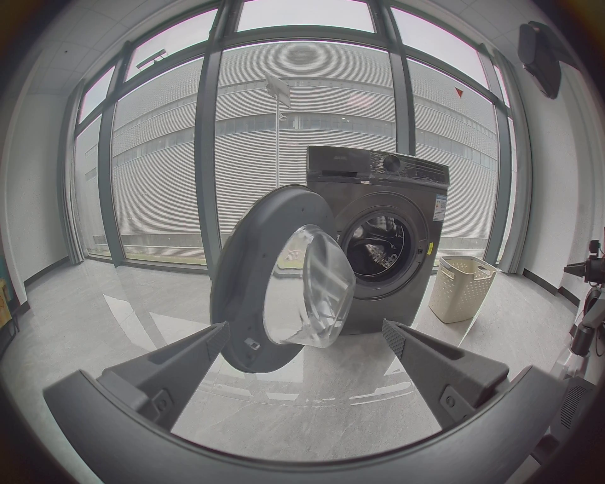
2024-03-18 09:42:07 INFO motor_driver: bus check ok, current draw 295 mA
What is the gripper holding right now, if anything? Nothing, it looks empty.
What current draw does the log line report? 295 mA
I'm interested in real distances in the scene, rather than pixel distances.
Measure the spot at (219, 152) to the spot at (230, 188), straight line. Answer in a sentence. The distance separating the spot at (219, 152) and the spot at (230, 188) is roughly 30 cm.
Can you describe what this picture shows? A wide-angle view past an open gripper shows a dark front-loading machine with its round door open, a beige basket beside it, and tall windows behind.
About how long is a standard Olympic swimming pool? An Olympic swimming pool is 50 metres long.
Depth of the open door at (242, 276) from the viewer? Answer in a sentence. The distance between the lens and the open door at (242, 276) is 22 cm.
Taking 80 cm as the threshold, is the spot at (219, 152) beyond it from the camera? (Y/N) Y
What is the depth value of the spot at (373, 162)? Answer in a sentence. The camera sees the spot at (373, 162) at a depth of 49 cm.
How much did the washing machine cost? I can't tell the washing machine's price from the photo.
